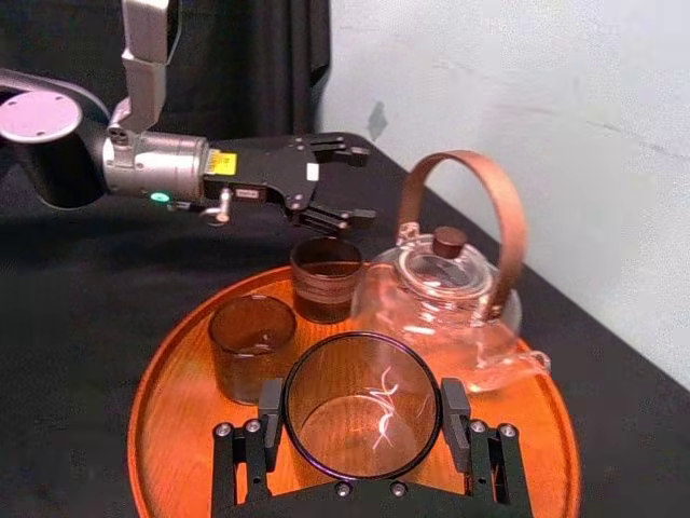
Point 72,433 and point 491,255 differ in depth, and the closer of them is point 72,433.
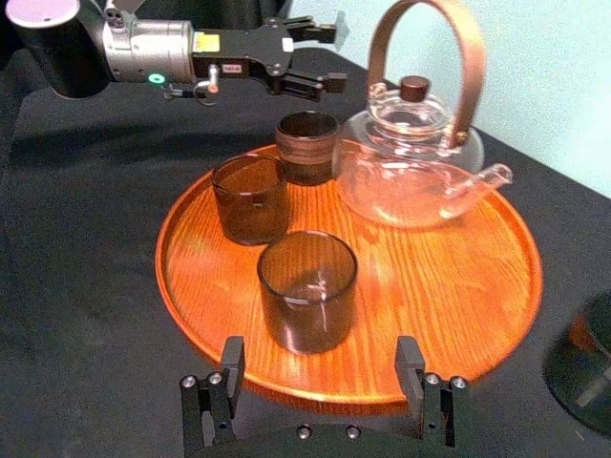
Point 535,115 and point 452,311 differ in depth, and the closer of them is point 452,311.
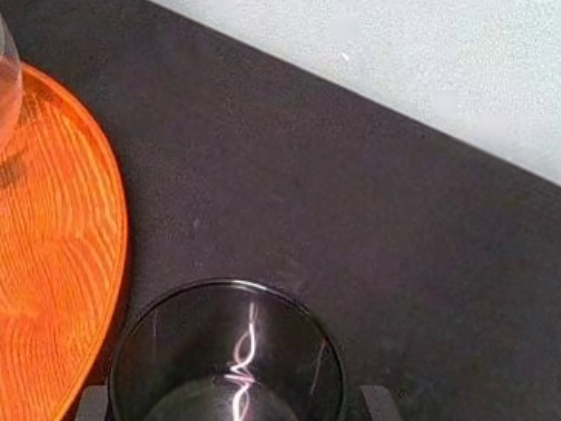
Point 39,165 and point 438,358 differ in depth, and the closer of them is point 438,358.
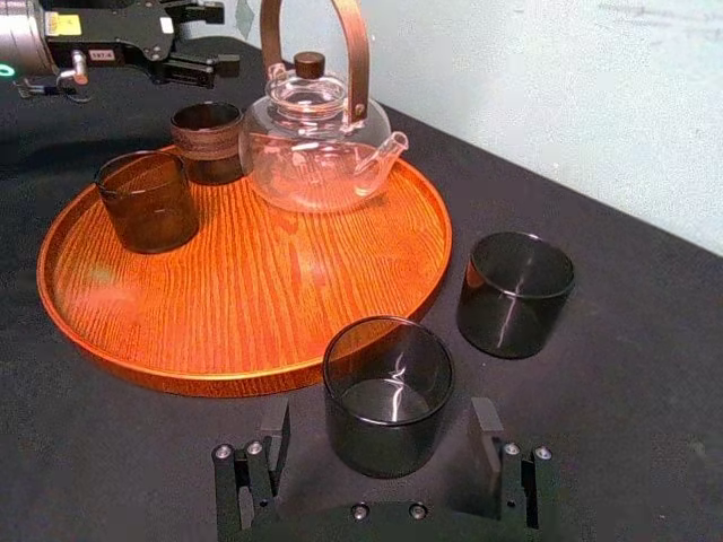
Point 541,243 and point 651,487 differ in depth, and the closer of them is point 651,487.
